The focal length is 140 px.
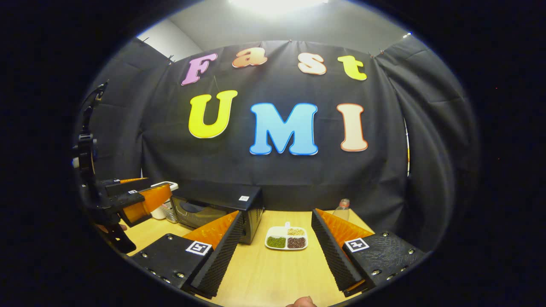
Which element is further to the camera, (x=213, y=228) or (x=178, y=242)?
(x=213, y=228)

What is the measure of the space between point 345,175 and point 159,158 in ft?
3.730

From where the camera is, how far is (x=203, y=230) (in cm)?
8.9

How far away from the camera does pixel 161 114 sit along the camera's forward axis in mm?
668

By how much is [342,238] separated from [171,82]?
4.005 feet

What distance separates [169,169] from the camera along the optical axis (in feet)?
2.249

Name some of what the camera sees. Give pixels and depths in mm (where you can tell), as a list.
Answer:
- light wooden table (273, 277)
- oven (222, 209): 349 mm

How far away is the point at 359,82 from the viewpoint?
57.6 cm

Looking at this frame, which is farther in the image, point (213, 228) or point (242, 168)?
point (242, 168)

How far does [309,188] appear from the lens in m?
0.620

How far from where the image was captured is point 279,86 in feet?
2.008

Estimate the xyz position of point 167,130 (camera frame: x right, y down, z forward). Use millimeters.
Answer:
(-691, -196, 669)

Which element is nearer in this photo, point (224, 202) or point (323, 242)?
point (323, 242)

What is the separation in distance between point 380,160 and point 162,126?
53.40 inches

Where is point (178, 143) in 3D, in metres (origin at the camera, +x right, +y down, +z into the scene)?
(-0.569, -0.087, 0.665)

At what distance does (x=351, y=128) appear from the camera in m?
0.590

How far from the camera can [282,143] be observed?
2.020 feet

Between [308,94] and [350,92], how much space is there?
0.256m
